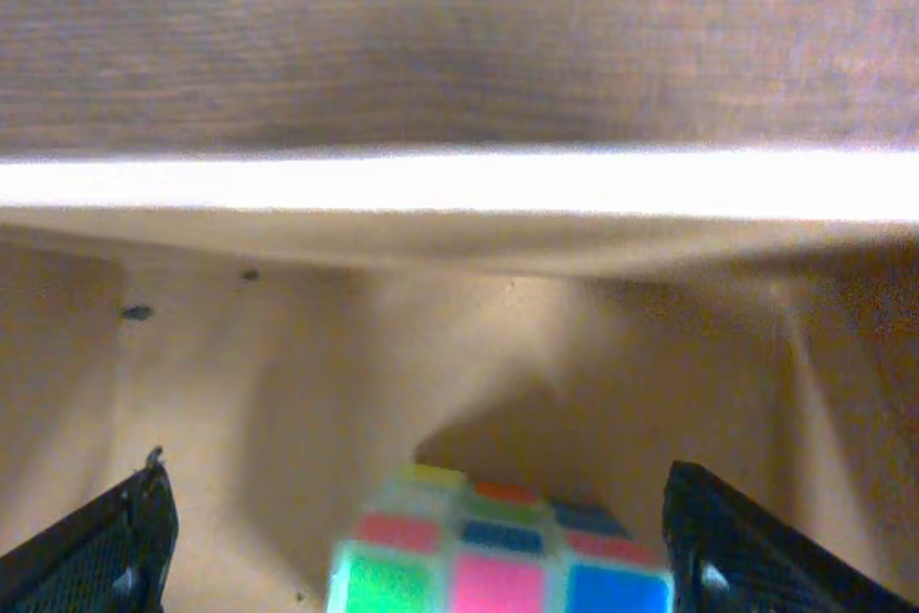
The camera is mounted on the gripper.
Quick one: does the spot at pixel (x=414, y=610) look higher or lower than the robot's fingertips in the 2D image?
Lower
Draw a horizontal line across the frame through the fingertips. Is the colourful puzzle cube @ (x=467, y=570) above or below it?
Below
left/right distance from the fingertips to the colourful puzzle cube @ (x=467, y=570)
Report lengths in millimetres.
Right by 12 millimetres
